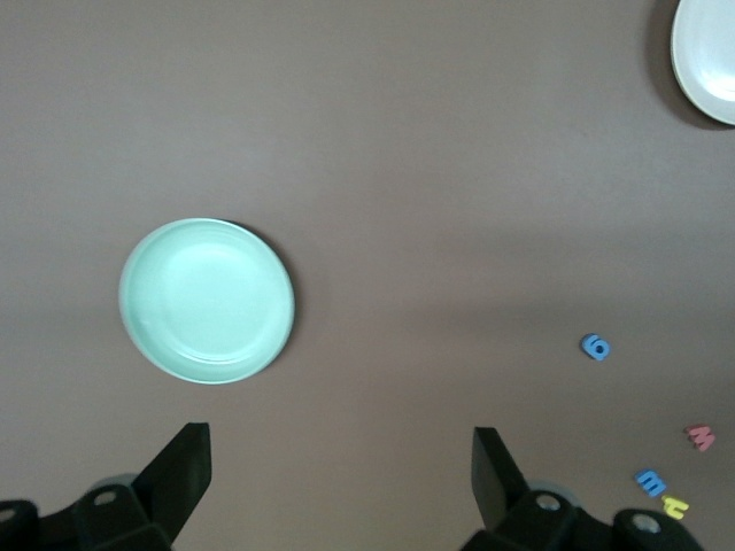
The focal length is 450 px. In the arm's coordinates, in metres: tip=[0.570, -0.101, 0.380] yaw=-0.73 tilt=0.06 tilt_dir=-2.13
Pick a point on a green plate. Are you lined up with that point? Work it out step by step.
Green plate: pixel (204, 289)
Where the gripper would land: (359, 286)
Error right in the picture: about -0.187 m
Error up in the picture: about 0.000 m
Picture right, in the arm's axes = (cos(yaw), sin(yaw)) = (cos(-0.73), sin(-0.73)) = (0.745, -0.667)
Picture up, in the arm's axes = (-sin(yaw), cos(yaw)) = (0.667, 0.745)
Move = error right * picture right + error up * picture up = -0.187 * (0.745, -0.667) + 0.000 * (0.667, 0.745) = (-0.139, 0.125) m
New position = tip + move = (0.570, -0.101) + (-0.139, 0.125) = (0.431, 0.024) m
Distance to move = sqrt((-0.139)^2 + 0.125^2) = 0.187 m
Lined up (within 0.02 m)? 0.187 >= 0.02, so no
